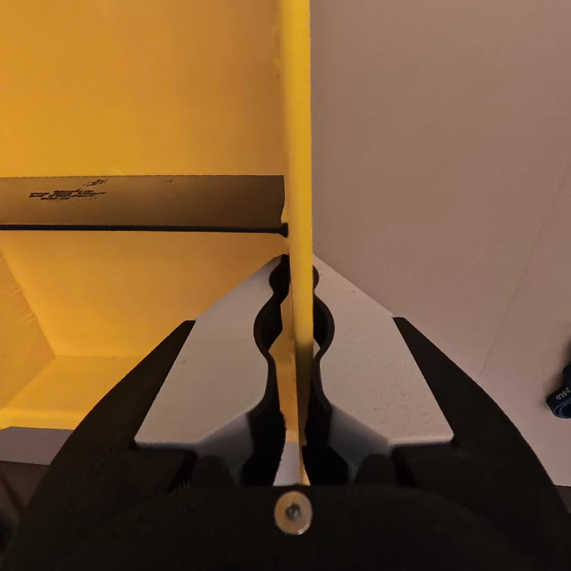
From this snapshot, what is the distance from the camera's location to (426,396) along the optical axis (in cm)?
7.0

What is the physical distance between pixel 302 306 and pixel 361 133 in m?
0.102

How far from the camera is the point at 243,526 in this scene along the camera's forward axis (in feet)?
0.159

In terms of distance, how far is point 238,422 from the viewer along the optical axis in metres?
0.068

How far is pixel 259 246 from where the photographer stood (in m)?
0.184

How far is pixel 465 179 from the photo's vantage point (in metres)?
0.161

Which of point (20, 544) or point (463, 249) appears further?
point (463, 249)

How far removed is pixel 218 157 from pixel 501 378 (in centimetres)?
27.1

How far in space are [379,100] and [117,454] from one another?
16.3 centimetres

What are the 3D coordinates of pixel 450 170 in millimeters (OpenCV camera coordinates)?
(83, -57, 160)

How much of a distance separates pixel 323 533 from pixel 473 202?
0.170m

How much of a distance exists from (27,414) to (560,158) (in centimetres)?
33.0

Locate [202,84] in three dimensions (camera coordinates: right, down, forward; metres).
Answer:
(-0.037, -0.092, 0.151)

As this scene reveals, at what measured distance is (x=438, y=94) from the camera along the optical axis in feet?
0.473

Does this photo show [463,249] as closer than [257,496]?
No

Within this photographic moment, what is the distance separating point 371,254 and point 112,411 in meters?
0.152

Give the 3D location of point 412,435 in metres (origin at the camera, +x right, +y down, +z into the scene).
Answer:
(0.025, 0.030, 0.064)

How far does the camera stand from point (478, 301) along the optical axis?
0.195 meters

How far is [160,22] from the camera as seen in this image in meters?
0.142

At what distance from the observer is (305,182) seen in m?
0.087

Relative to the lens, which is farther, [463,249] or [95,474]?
[463,249]
